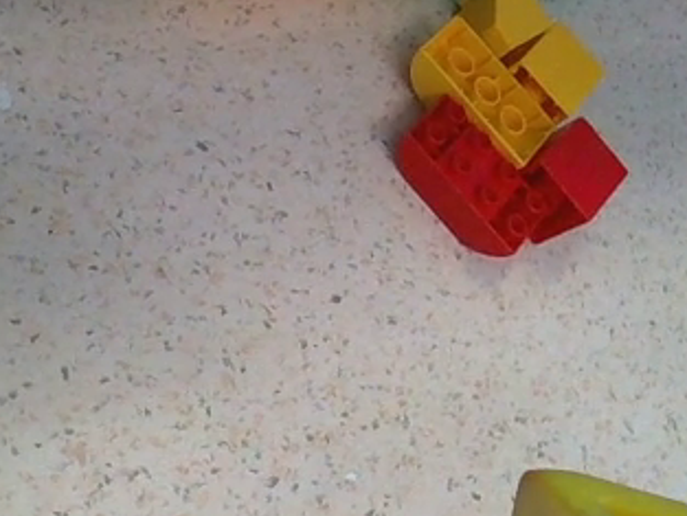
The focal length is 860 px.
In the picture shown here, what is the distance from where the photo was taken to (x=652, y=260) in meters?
0.415

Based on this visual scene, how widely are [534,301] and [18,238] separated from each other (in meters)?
0.212

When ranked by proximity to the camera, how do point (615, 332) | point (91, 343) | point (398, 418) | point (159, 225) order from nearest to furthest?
point (91, 343) < point (159, 225) < point (398, 418) < point (615, 332)

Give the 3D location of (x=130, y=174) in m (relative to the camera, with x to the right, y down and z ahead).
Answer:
(-0.074, -0.029, 0.290)

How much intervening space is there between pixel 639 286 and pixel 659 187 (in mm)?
59

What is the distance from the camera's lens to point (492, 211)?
1.133 ft

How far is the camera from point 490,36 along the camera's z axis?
36.6 centimetres

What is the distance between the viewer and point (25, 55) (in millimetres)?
282

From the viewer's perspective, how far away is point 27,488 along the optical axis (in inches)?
9.60

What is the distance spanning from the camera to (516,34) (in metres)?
0.368

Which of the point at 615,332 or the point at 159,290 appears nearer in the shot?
the point at 159,290

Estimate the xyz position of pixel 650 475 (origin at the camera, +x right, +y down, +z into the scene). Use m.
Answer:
(0.123, 0.088, 0.372)

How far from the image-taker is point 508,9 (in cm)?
37.0

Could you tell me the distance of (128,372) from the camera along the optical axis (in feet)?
0.885

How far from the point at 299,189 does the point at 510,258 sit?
100 mm

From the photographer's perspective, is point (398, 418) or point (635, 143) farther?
point (635, 143)

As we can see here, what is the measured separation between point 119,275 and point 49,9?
10.1 centimetres

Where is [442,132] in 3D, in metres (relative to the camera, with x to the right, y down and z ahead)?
(0.038, -0.049, 0.341)

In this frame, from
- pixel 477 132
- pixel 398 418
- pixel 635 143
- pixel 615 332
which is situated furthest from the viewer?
pixel 635 143

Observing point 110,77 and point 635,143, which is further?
point 635,143

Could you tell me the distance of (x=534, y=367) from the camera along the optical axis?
358mm

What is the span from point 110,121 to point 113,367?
0.087 meters

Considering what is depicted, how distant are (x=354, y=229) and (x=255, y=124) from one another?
0.055 metres
